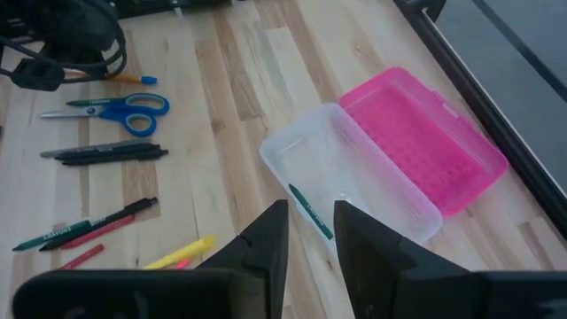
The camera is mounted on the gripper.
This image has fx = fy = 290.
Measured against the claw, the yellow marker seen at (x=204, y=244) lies left.
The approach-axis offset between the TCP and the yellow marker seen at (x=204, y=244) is 20 cm.
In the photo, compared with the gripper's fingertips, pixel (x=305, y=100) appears higher.
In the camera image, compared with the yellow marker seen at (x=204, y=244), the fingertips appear higher.
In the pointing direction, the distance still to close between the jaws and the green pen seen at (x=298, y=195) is 25 cm.
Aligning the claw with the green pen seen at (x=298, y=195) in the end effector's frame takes 1 cm right and 12 cm down.
